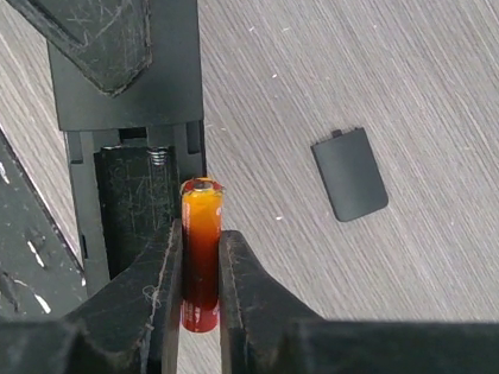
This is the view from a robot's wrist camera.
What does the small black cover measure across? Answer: about 3.8 centimetres
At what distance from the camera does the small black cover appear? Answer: about 34.3 centimetres
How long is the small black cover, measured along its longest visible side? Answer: about 5.9 centimetres
